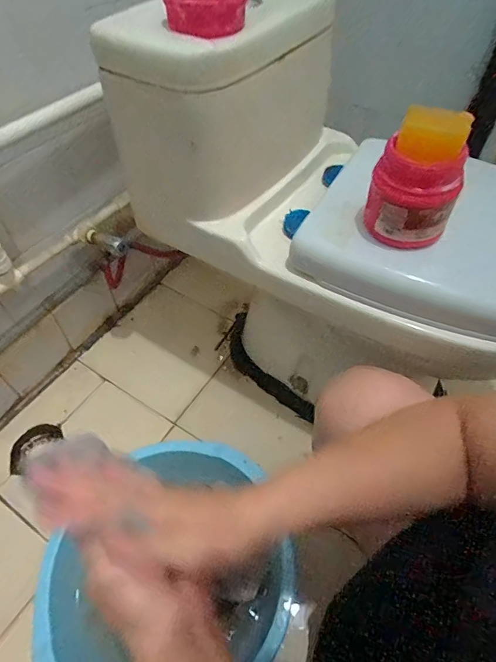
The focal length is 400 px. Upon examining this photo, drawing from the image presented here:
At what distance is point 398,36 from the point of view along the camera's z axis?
0.512m

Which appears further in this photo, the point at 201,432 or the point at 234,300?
the point at 234,300

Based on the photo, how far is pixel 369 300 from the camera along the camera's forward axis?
0.513 metres

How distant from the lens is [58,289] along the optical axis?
796mm

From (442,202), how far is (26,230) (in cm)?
73.4

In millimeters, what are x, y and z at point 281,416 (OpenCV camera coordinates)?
(72, 186, 869)

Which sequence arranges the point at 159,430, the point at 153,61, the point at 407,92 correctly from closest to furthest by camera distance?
the point at 153,61, the point at 407,92, the point at 159,430

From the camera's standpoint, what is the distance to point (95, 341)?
1.016 meters

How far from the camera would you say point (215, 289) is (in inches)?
41.78

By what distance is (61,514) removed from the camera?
26.8 centimetres

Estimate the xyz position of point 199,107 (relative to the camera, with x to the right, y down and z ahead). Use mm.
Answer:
(-61, -283, 507)

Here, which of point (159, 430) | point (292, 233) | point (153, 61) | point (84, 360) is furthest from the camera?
point (84, 360)

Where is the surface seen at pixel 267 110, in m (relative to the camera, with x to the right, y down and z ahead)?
(0.037, -0.413, 0.751)

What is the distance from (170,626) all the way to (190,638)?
0.047 ft

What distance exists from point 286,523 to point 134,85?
516 millimetres

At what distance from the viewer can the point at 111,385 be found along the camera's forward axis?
3.029 ft

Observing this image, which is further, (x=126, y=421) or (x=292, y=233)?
(x=126, y=421)

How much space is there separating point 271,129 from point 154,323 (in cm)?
53.4

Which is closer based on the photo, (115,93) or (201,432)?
(115,93)

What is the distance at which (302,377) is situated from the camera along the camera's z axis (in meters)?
0.858

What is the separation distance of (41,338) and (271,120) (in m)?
0.645

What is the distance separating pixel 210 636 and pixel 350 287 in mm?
396

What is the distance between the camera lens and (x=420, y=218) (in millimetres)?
459
